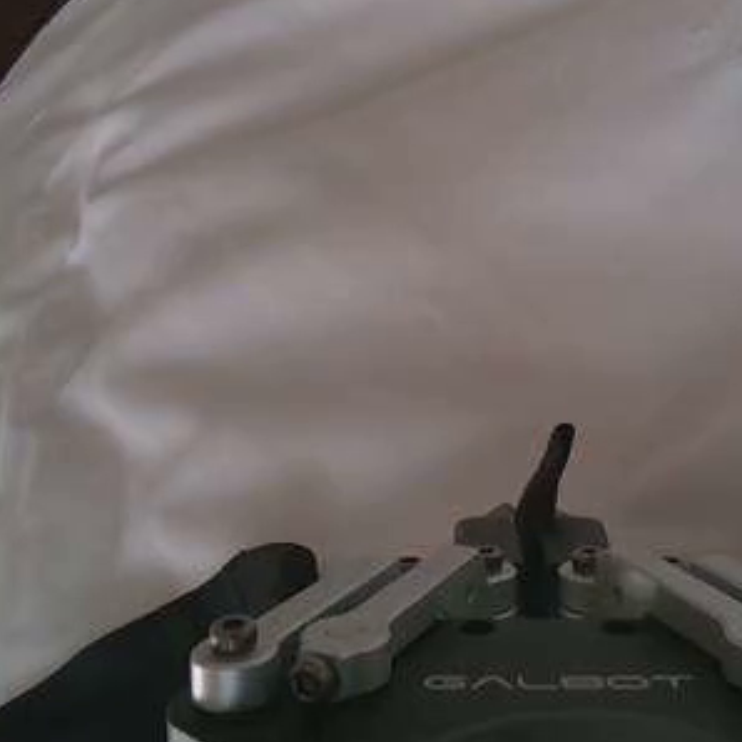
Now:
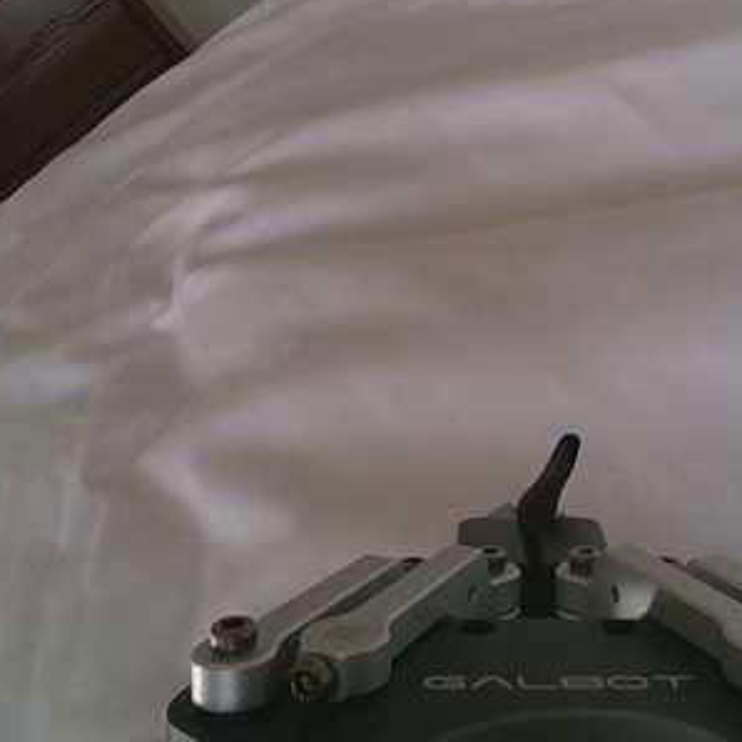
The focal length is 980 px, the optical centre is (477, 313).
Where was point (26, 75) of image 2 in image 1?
out of view
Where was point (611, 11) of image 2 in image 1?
out of view
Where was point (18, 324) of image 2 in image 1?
out of view
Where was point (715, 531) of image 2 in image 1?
[565, 359]
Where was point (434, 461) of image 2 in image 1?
[316, 342]
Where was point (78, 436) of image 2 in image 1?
[6, 381]
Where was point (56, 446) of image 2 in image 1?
out of view
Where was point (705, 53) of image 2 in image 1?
out of view
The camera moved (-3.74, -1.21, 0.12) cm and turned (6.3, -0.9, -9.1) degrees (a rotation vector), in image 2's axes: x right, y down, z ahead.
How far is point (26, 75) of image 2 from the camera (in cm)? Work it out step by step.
Match in image 1: out of view, so can't triangulate
Depth ≈ 257.9 cm
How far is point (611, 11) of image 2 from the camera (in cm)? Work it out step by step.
Match in image 1: out of view, so can't triangulate
Depth ≈ 48.3 cm
